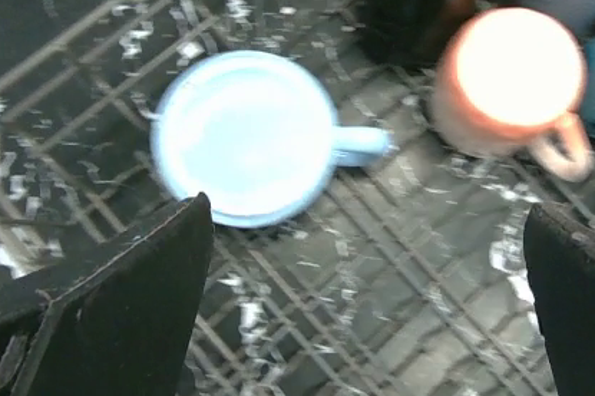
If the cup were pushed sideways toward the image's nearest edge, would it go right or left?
Right.
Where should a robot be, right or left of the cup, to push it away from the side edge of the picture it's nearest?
Right.
